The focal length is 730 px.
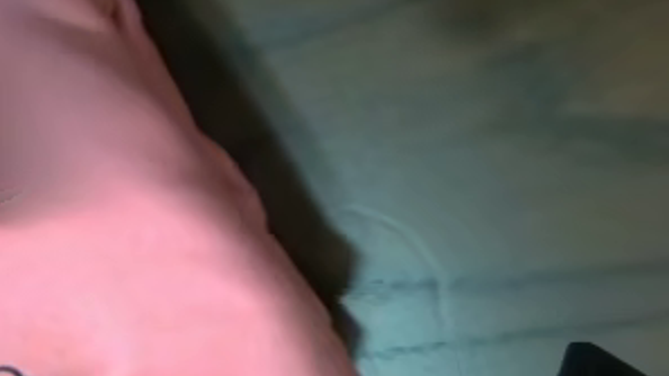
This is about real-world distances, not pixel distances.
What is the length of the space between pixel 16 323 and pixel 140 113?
4.2 cm

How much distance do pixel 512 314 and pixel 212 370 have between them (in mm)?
71

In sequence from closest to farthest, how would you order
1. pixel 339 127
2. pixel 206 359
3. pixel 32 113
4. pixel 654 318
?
pixel 32 113 → pixel 206 359 → pixel 339 127 → pixel 654 318

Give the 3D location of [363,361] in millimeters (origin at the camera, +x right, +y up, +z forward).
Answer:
(6, -39, 169)

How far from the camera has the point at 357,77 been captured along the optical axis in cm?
14.2

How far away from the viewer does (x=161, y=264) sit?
4.44 inches

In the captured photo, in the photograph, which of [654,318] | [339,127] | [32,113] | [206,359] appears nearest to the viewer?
[32,113]

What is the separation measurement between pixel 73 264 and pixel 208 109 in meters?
0.05

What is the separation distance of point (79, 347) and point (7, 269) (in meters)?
0.02

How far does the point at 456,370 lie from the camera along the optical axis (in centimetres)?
17.2

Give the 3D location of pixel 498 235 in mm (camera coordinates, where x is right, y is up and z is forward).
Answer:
(33, -9, 158)

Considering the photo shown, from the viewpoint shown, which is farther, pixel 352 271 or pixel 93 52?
pixel 352 271

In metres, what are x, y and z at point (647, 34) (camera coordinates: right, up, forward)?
(0.058, 0.029, 0.143)

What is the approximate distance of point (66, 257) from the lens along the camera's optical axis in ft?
0.36

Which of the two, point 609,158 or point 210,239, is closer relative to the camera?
point 210,239

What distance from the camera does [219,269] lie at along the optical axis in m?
0.12

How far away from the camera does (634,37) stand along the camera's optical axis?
143 millimetres

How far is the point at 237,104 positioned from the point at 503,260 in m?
0.07

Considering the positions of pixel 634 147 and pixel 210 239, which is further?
pixel 634 147

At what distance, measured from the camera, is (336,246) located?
0.516 ft

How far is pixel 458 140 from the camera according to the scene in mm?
149

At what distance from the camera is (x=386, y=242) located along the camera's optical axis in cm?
15.8
